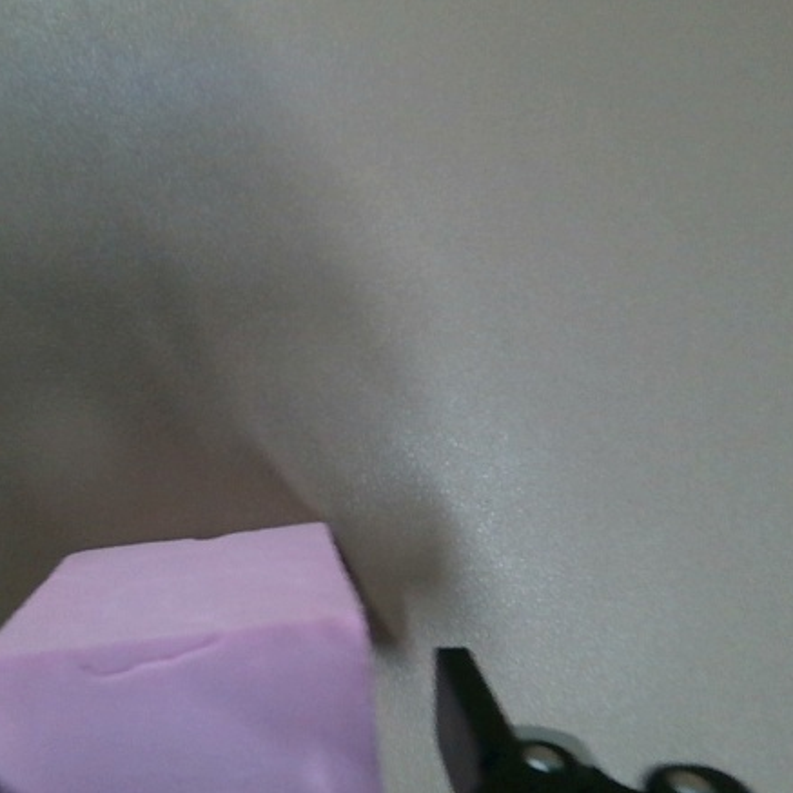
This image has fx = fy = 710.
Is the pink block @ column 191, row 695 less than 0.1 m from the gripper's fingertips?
Yes.
